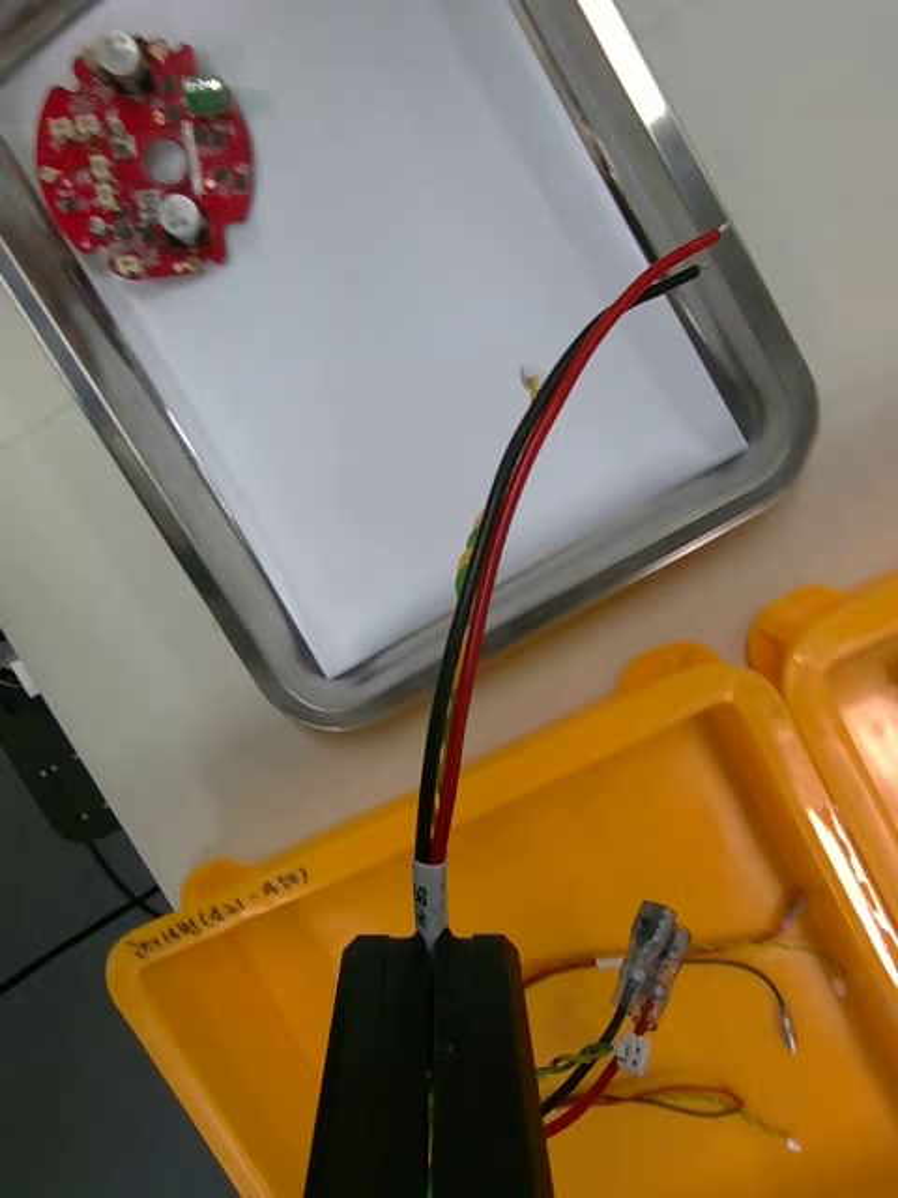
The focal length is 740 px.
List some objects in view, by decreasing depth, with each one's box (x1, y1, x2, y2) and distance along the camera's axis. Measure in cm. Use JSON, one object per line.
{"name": "yellow plastic tray", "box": [109, 646, 898, 1198], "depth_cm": 34.1}
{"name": "white paper sheet", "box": [0, 0, 745, 676], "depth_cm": 30.9}
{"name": "red circuit board", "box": [36, 39, 254, 279], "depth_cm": 30.4}
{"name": "metal tray", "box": [0, 0, 818, 730], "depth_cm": 28.1}
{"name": "yellow plastic tray", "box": [748, 575, 898, 925], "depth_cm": 26.0}

